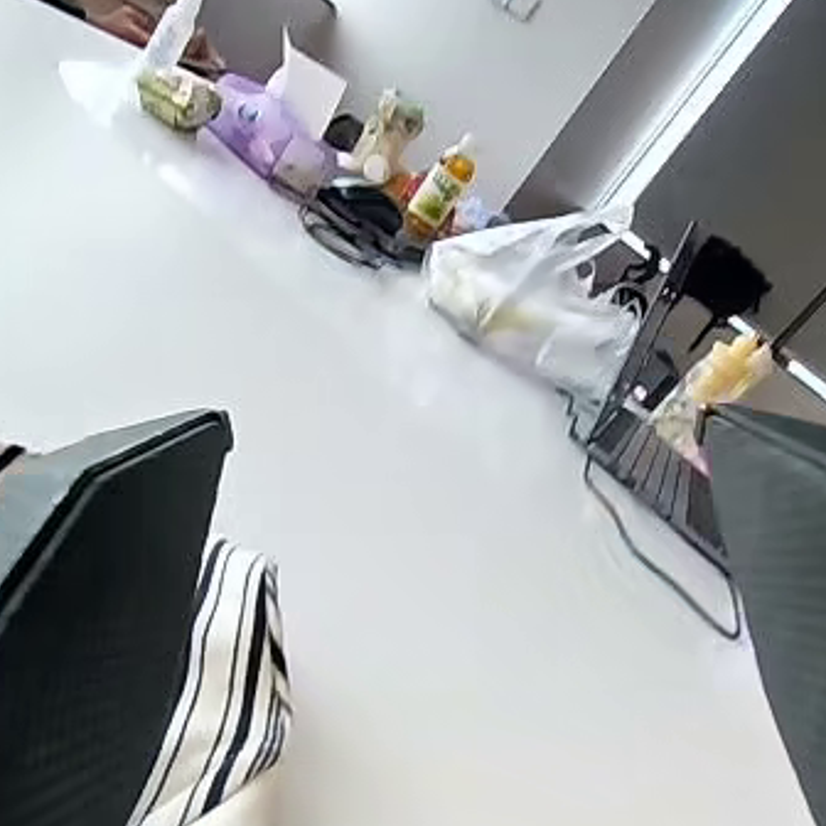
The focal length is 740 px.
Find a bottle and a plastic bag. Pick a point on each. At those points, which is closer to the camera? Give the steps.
Bottle: at (431, 207), depth ≈ 109.3 cm
Plastic bag: at (507, 286), depth ≈ 81.8 cm
Depths: 81.8 < 109.3
Closer to the camera: plastic bag
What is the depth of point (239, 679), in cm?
22.3
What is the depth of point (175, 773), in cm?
18.9
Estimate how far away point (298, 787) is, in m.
0.214
